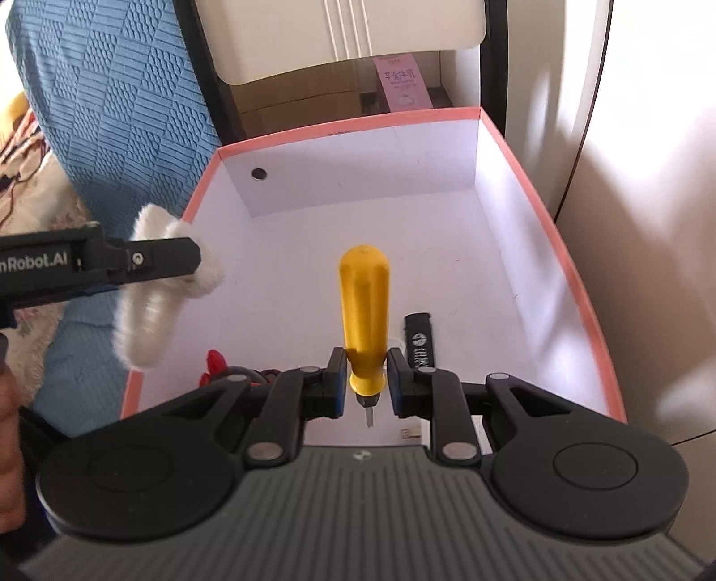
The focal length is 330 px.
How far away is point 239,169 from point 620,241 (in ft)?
1.44

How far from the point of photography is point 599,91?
0.845 ft

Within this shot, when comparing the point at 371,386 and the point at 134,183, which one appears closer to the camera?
the point at 371,386

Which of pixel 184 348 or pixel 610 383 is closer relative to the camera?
pixel 610 383

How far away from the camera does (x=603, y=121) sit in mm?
269

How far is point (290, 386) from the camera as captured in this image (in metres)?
0.08

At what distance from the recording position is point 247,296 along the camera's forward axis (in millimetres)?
329

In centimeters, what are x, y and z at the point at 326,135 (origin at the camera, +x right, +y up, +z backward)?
(-4.0, 15.6, -31.9)

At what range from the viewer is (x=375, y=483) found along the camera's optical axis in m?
0.05

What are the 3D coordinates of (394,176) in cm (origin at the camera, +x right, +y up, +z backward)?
(3.4, 12.3, -36.0)

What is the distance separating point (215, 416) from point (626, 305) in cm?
40.9

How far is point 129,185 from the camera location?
1.297ft

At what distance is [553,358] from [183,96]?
0.45m

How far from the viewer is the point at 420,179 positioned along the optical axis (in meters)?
0.36

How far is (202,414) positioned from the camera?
72 millimetres

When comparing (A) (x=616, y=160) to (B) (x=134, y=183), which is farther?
(B) (x=134, y=183)

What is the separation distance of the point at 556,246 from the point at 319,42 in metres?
0.28
